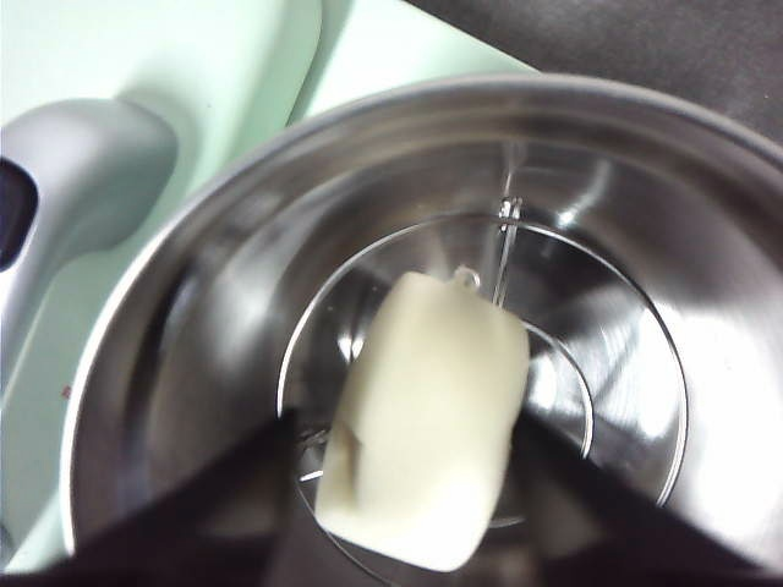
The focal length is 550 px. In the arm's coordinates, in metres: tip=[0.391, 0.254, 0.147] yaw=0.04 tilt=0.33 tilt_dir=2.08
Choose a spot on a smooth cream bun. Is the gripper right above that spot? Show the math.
Smooth cream bun: pixel (427, 422)
Spot straight below the gripper: (405, 424)
Error right in the image ~ 0.006 m
Error up in the image ~ 0.006 m
Image right, in the arm's axes = (cos(yaw), sin(yaw)) = (cos(0.04), sin(0.04)) = (0.999, 0.040)
Image up, in the arm's axes = (-sin(yaw), cos(yaw)) = (-0.040, 0.999)
Move = error right * image right + error up * image up = 0.006 * (0.999, 0.040) + 0.006 * (-0.040, 0.999) = (0.006, 0.006) m
Goal = tip + move = (0.391, 0.254) + (0.006, 0.006) = (0.397, 0.260) m
Length of the move = sqrt(0.006**2 + 0.006**2) = 0.008 m
Lined up (within 0.02 m)? 0.008 < 0.02, so yes
